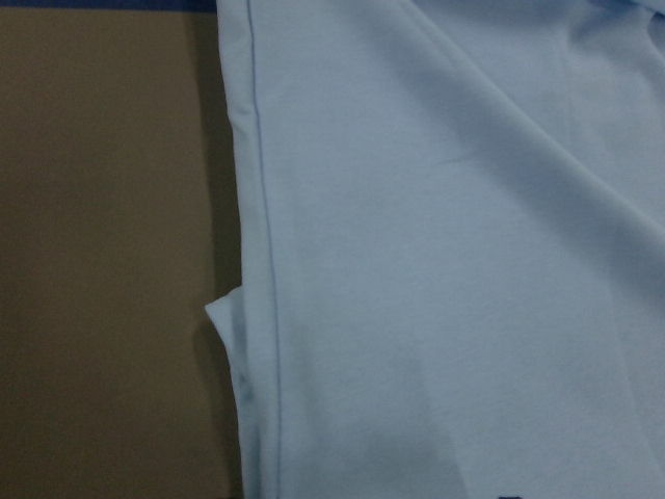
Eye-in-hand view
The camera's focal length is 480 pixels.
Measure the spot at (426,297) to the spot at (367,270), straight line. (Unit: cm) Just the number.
2.4
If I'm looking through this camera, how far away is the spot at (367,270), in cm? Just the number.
17.7
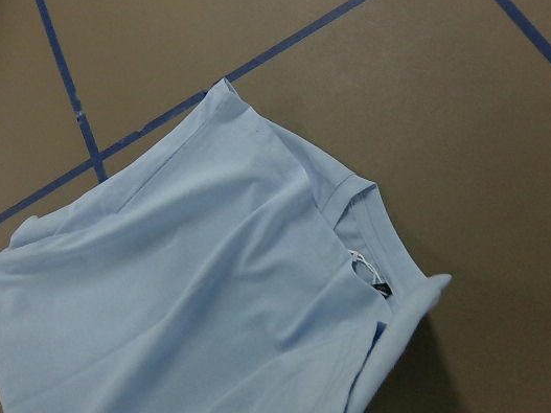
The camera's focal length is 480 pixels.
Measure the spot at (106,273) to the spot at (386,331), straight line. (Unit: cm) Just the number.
27.1
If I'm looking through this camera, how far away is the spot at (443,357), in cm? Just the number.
33.7
